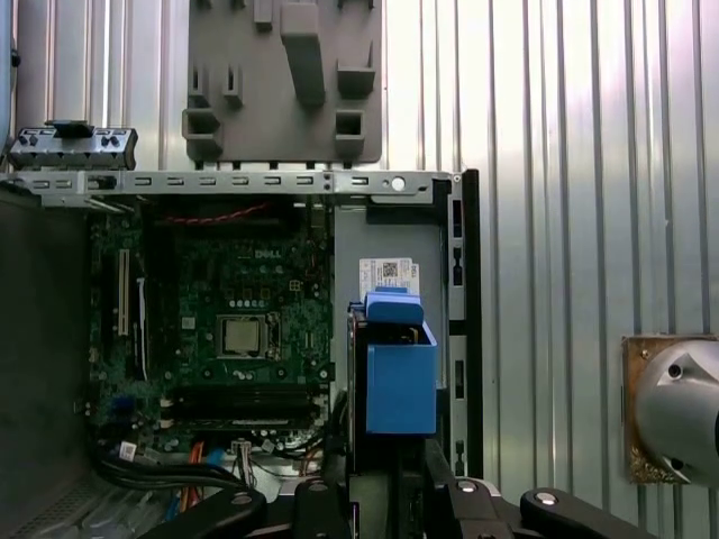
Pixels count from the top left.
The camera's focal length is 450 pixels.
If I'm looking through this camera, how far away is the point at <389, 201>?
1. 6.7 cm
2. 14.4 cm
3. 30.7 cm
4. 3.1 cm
3
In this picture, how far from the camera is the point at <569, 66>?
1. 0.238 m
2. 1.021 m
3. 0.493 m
3
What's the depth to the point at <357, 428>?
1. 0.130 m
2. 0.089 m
1
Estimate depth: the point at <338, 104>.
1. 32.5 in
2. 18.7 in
2
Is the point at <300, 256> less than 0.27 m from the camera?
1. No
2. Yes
1
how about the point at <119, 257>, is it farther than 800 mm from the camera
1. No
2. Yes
1
